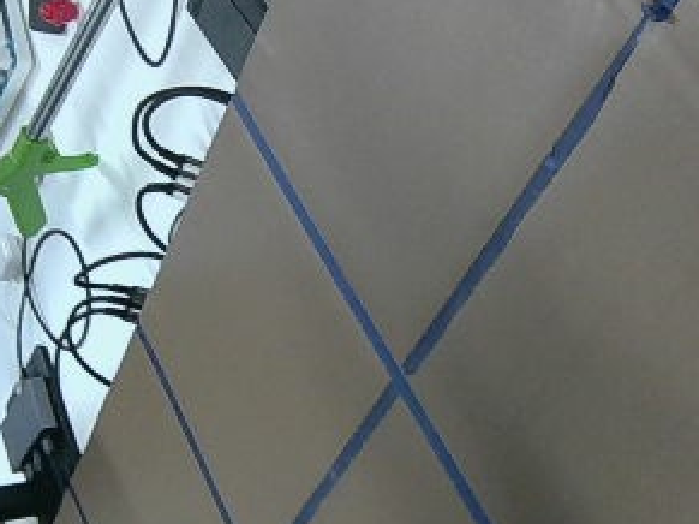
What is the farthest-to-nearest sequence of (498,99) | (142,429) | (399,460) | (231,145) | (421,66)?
1. (142,429)
2. (231,145)
3. (399,460)
4. (421,66)
5. (498,99)

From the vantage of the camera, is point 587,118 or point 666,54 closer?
point 666,54

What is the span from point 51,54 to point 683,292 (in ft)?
2.762

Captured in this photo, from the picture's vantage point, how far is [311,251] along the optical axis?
67.9 cm

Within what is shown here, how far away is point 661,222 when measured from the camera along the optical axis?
0.468m

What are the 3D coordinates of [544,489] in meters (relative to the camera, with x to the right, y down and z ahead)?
(0.095, 0.110, 0.538)

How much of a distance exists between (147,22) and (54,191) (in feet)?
0.914

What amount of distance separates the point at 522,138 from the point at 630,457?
0.156m

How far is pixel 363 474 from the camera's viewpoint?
0.658 metres

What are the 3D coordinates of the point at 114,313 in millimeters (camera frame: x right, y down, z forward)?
(-209, 46, 986)

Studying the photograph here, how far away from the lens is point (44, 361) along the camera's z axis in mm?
1216

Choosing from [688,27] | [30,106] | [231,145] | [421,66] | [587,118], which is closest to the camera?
[688,27]

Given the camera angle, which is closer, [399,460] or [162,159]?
[399,460]

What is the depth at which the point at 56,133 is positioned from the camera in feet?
3.816

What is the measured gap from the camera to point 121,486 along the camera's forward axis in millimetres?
952

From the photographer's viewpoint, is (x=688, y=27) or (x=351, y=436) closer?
(x=688, y=27)

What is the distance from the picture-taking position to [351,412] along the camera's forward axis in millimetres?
661

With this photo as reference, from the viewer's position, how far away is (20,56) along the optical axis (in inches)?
46.42

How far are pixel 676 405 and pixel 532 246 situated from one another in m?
0.104

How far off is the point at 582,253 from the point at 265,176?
269 mm

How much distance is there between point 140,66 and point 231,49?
0.191 metres

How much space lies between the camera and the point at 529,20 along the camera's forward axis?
1.703ft

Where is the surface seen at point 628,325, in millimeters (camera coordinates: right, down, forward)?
(122, 28, 487)
